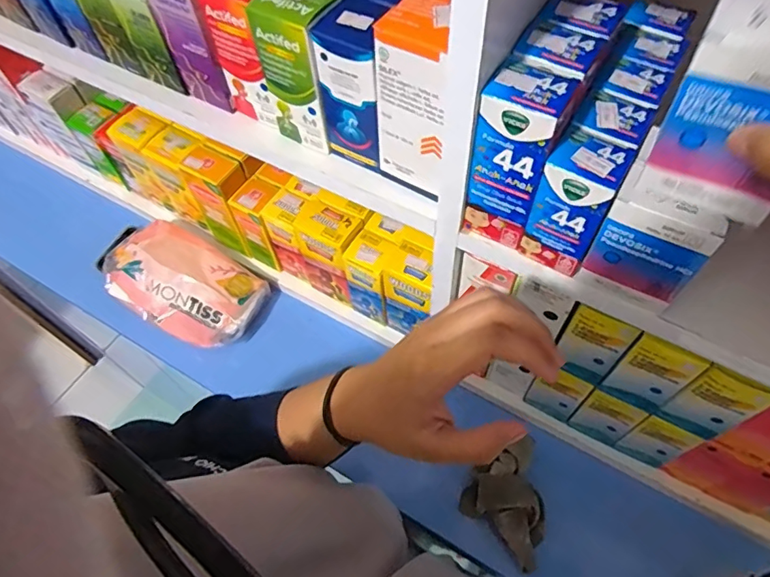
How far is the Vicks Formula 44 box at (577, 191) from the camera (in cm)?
32.3
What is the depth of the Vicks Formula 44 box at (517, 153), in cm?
32.6
